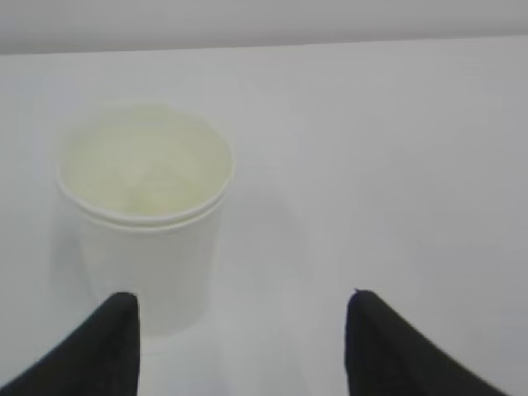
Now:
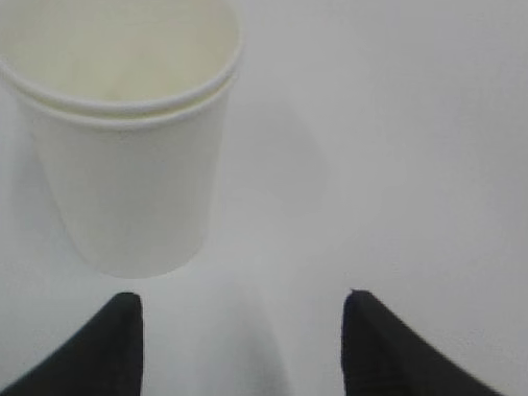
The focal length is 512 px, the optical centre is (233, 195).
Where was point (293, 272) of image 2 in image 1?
[274, 335]
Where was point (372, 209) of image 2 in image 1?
[339, 282]
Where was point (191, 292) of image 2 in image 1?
[192, 352]
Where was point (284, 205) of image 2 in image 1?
[268, 279]
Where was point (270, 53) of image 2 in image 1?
[259, 146]
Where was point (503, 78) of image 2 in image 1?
[453, 168]
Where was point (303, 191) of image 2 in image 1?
[283, 267]
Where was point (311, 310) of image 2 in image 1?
[288, 368]
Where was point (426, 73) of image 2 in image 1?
[388, 163]
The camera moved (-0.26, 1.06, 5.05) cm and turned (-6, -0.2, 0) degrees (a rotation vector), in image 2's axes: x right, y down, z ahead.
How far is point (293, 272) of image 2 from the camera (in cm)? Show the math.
In image 1: (274, 335)
Lens distortion: small
Corrected for the turn = (274, 335) rotated by (6, 0.2, 0) degrees = (275, 279)
Parallax in x = 275 - 293 = -18 px
Pixels from centre = 275 - 233 = 42 px
Depth = (focal length * move right - pixels from centre * move ahead) / parallax = (512 * (-0.26) - 42 * 5.05) / (-18) = (-133.12 - 212.1) / (-18) = -345.22 / (-18) = 19.2 cm
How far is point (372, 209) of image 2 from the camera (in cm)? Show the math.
In image 1: (339, 282)
Lens distortion: small
Corrected for the turn = (339, 282) rotated by (6, 0.2, 0) degrees = (340, 228)
Parallax in x = 340 - 372 = -32 px
Pixels from centre = 340 - 233 = 107 px
Depth = (focal length * move right - pixels from centre * move ahead) / parallax = (512 * (-0.26) - 107 * 5.05) / (-32) = (-133.12 - 540.35) / (-32) = -673.47 / (-32) = 21.0 cm
